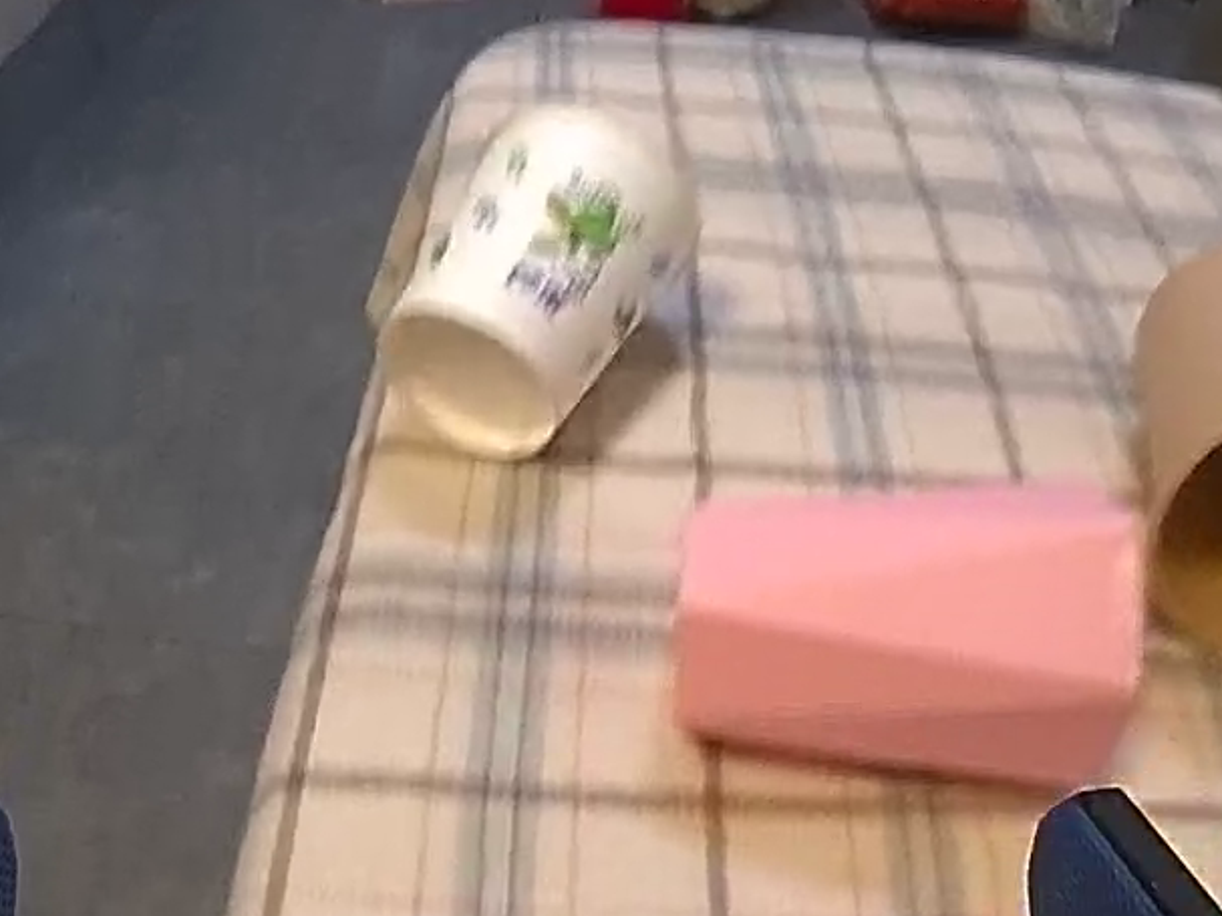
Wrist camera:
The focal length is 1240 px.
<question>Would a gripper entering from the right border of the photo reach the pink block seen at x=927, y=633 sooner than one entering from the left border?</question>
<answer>yes</answer>
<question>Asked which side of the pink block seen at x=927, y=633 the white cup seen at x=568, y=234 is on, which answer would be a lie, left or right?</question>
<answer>right</answer>
